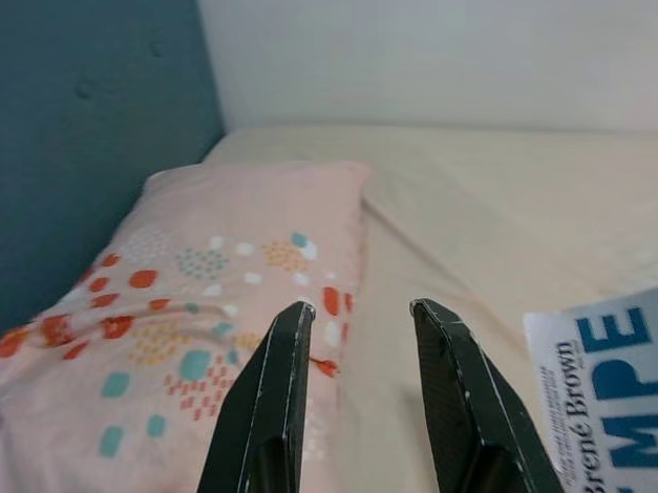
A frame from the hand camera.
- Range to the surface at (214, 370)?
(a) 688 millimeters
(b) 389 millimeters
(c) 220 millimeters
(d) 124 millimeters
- b
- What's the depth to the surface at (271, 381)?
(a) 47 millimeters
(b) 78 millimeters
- b
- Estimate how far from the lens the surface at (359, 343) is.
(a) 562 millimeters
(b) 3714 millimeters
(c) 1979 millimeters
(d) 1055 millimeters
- a
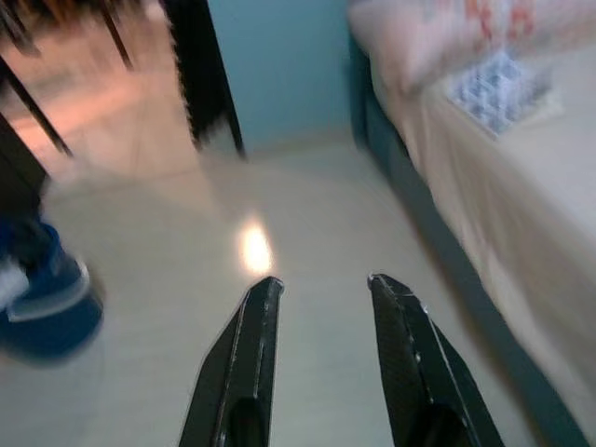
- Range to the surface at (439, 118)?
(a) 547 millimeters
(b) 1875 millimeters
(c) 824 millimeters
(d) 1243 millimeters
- c
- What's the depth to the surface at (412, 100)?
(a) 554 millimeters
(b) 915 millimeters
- b
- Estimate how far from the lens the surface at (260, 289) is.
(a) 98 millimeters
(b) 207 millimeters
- a
